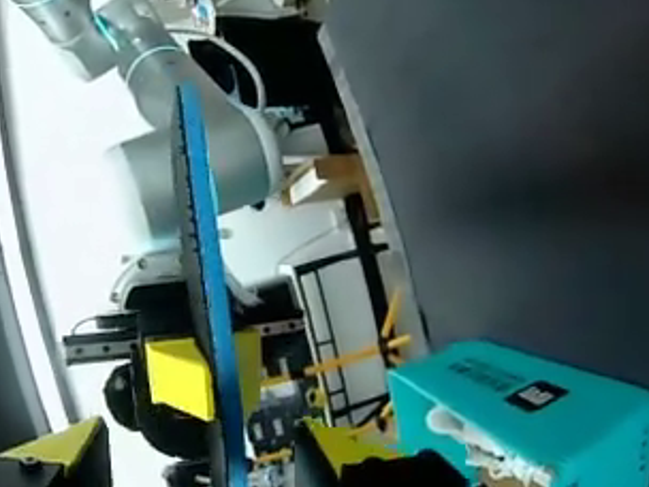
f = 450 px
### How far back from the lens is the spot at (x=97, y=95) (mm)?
2927 millimeters

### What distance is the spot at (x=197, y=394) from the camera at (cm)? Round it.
15 centimeters

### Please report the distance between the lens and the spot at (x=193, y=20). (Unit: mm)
3037 millimeters

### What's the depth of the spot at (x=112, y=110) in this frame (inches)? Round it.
116 inches

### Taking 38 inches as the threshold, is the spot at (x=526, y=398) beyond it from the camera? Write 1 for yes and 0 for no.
0

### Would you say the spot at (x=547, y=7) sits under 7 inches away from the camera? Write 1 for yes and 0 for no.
0

